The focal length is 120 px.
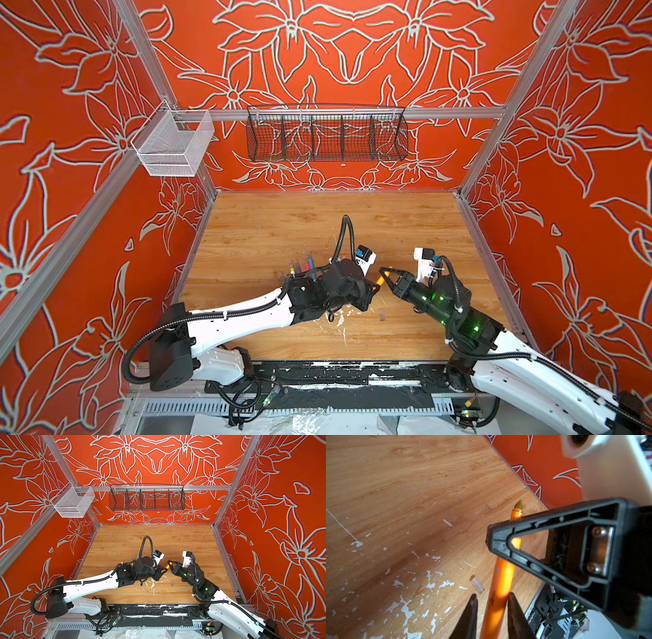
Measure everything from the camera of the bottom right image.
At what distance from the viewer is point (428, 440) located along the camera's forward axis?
403 mm

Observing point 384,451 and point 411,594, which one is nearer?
point 411,594

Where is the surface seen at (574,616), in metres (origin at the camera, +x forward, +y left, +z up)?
(0.357, -0.249, -0.216)

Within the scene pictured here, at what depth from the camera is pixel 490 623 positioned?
0.084 metres

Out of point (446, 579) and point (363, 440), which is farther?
point (363, 440)

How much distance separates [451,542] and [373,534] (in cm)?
15.8

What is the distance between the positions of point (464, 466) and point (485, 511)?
0.182m

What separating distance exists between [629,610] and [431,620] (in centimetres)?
27.7

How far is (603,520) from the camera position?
0.073 metres

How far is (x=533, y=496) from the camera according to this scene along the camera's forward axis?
503mm

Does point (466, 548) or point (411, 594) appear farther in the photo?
point (466, 548)

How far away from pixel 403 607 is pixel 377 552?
116 mm

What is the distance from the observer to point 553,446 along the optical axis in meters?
0.447

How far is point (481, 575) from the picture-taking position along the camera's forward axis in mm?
303

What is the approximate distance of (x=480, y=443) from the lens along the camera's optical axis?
50.5 cm

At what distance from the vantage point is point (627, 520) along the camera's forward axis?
72 millimetres

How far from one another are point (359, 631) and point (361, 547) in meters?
0.134

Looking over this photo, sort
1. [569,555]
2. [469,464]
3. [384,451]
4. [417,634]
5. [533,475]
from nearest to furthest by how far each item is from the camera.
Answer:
[569,555] < [417,634] < [384,451] < [469,464] < [533,475]

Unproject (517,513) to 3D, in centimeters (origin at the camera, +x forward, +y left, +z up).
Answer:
(9.1, -2.2, 1.7)

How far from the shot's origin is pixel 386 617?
218 mm

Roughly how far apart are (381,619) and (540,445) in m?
0.675

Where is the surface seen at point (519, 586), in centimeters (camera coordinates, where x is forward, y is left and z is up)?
(33.1, -8.5, -12.4)

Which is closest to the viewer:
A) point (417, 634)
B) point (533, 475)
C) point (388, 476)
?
point (417, 634)
